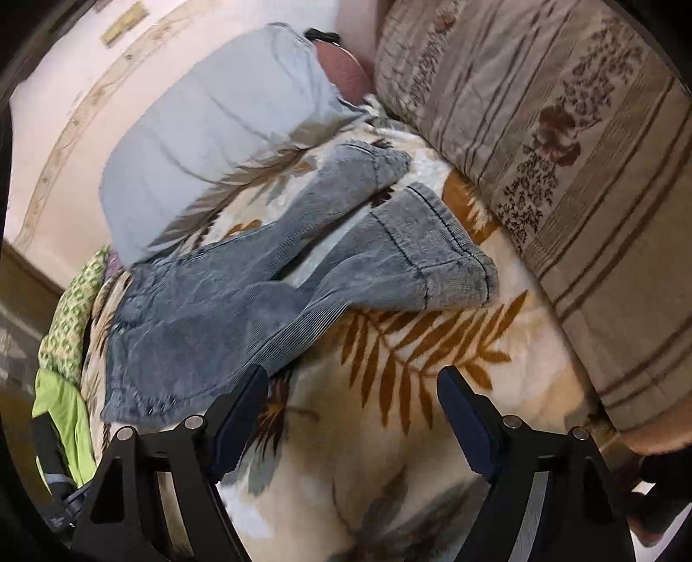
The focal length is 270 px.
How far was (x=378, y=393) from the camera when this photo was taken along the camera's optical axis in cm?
21.1

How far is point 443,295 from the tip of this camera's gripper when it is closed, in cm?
9.4

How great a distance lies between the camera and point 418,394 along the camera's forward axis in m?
0.198

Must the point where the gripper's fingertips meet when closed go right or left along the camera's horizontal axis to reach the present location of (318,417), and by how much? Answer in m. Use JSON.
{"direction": "left", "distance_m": 0.030}

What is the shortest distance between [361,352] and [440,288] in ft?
0.308

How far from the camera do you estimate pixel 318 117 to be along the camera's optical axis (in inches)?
16.48

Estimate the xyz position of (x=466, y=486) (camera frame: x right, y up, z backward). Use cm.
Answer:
(9.1, -14.8, -15.5)

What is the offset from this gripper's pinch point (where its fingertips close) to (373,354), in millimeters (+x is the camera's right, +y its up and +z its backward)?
(19, -14, -101)

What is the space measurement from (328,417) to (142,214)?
0.572 meters

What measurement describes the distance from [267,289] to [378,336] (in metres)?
0.115

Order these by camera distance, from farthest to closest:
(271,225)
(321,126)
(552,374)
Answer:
(321,126) > (271,225) > (552,374)

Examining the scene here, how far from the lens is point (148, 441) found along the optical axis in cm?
5.7

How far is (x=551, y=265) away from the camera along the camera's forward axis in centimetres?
17.2

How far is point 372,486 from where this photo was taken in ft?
0.586

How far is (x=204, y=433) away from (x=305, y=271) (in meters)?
0.264

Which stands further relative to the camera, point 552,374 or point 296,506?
point 296,506

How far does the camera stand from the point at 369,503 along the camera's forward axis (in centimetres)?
17.3

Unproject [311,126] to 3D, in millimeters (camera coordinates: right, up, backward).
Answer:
(-73, 318, -424)

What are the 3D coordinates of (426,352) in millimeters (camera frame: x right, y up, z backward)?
(63, -46, -211)

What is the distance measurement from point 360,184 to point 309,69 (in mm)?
361

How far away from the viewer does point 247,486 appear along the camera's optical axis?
0.683ft

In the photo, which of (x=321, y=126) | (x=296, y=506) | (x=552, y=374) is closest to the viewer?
(x=552, y=374)

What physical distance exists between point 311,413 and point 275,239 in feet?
0.681

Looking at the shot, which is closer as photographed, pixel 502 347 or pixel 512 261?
pixel 502 347

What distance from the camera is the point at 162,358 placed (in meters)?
0.279

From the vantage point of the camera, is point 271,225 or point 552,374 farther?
point 271,225

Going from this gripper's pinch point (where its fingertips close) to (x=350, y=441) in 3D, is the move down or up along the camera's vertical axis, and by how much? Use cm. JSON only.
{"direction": "down", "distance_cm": 8.5}
